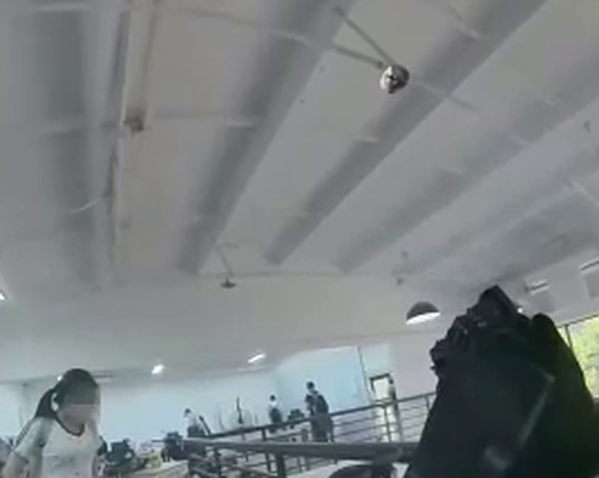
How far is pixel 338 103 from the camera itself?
10.217ft

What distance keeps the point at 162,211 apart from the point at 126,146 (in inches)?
46.82

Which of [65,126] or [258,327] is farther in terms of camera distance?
[258,327]

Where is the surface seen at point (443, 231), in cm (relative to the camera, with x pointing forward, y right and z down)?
(557.3, 224.4, -20.0)

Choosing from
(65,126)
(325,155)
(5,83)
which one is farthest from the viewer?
(325,155)

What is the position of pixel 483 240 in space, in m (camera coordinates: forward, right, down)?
(6.102, 3.212, -0.133)

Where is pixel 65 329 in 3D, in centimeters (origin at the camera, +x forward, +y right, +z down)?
(351.6, -293.4, 98.1)

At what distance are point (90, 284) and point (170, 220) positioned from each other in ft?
5.066

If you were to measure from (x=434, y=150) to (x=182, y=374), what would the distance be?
4298mm

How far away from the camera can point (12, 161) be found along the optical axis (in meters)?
2.079

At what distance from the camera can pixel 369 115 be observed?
3.355 meters

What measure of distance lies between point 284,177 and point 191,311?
2.168 m

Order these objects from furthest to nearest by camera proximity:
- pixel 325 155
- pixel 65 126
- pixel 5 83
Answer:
pixel 325 155, pixel 65 126, pixel 5 83

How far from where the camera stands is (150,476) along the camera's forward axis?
8.531ft

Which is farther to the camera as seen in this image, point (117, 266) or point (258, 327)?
point (258, 327)

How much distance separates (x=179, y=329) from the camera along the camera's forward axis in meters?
4.249

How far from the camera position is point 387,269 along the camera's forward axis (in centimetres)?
588.5

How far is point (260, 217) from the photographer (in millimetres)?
4357

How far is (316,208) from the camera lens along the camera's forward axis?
4537 mm

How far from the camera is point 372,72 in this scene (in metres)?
2.881

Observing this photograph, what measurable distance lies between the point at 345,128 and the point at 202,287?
2.738 m

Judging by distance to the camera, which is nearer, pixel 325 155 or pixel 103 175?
pixel 103 175

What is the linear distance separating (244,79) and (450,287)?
597.5 cm
